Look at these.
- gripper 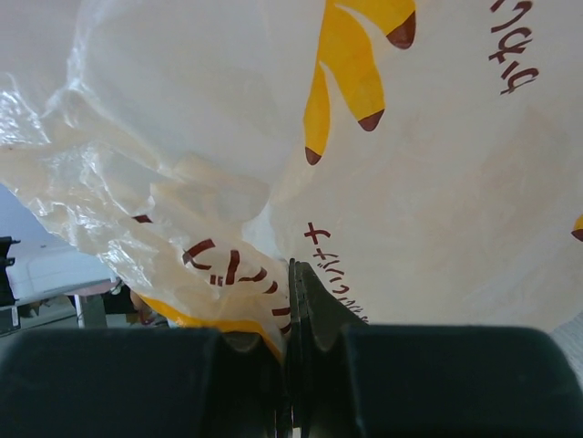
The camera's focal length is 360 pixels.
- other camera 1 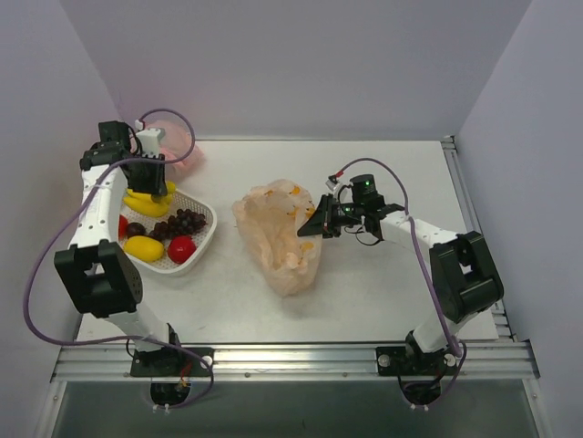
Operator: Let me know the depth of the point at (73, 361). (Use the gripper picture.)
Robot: 1.3 inches
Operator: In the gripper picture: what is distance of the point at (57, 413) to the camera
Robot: 1.2 inches
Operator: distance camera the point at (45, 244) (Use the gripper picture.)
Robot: 17.4 inches
